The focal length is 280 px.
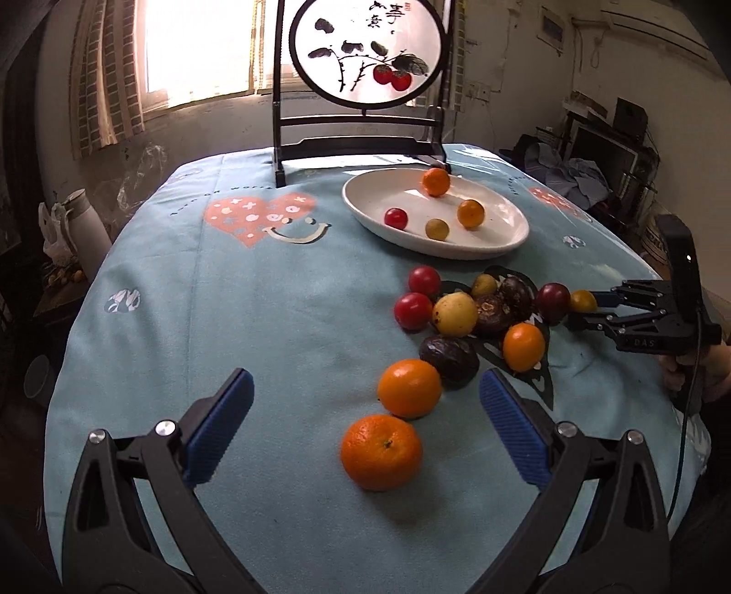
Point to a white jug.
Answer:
[87,228]

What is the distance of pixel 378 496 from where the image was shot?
0.13 m

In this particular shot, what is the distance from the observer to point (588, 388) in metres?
0.18

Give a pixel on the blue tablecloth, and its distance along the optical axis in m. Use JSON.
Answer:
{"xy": [205, 320], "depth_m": 0.204}

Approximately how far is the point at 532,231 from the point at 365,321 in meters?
0.32

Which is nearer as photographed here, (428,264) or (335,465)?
(335,465)

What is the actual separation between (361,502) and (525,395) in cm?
14.0

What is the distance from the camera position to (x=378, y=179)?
1.376 feet

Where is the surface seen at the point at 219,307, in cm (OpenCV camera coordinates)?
(-12.4, 1.5, 21.6)

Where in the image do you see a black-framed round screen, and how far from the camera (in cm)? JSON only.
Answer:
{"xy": [361, 55], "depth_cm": 39.2}

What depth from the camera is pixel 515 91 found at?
3.553 feet

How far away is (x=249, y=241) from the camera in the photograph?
0.953ft

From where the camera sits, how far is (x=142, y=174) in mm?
717

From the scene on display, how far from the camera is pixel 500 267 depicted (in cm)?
29.9

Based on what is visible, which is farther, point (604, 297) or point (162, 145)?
point (162, 145)

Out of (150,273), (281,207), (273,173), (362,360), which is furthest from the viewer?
(273,173)

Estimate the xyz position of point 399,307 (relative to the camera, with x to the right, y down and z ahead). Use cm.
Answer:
(2.7, 1.4, 22.0)

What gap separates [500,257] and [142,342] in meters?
0.39

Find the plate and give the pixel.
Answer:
(502, 242)

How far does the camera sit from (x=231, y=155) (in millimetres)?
576

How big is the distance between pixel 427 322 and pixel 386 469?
126mm
